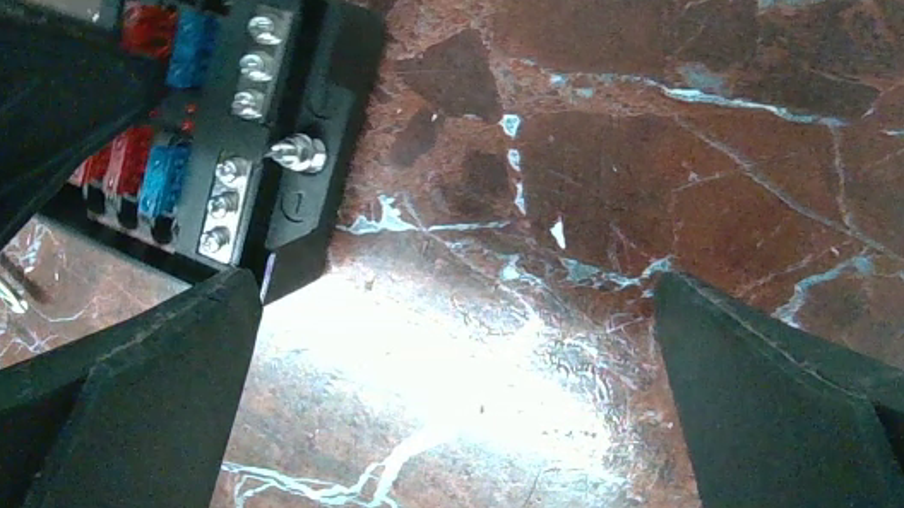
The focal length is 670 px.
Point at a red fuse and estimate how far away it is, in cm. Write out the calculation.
Position in the image: (149, 29)
Edges: (124, 26), (173, 36)
Span in pixels = √((173 - 124)² + (36 - 26)²) = 50 px
True span ≈ 1.3 cm
Distance from the camera = focal length × true span / span in pixels = 670 × 1.3 / 50 = 17.4 cm
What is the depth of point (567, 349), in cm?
18.5
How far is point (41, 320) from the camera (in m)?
0.237
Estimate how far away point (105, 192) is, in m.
0.192
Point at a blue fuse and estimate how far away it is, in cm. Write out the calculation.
Position in the image: (199, 29)
Edges: (184, 88), (200, 14)
Span in pixels = √((200 - 184)² + (88 - 14)²) = 76 px
True span ≈ 2.0 cm
Distance from the camera = focal length × true span / span in pixels = 670 × 2.0 / 76 = 17.6 cm
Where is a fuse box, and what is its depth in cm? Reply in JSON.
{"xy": [228, 178], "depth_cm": 17.9}
